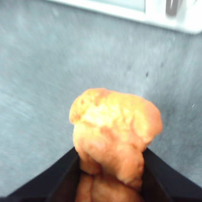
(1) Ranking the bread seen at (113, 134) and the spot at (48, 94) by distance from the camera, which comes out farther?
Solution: The spot at (48, 94).
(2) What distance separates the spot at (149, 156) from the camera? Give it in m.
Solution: 0.096 metres.
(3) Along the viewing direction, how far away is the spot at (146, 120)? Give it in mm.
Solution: 88 millimetres.
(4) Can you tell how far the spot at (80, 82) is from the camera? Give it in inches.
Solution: 9.8 inches.
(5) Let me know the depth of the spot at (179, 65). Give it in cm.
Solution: 22.4 centimetres.
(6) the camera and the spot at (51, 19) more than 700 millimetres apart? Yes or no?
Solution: No.
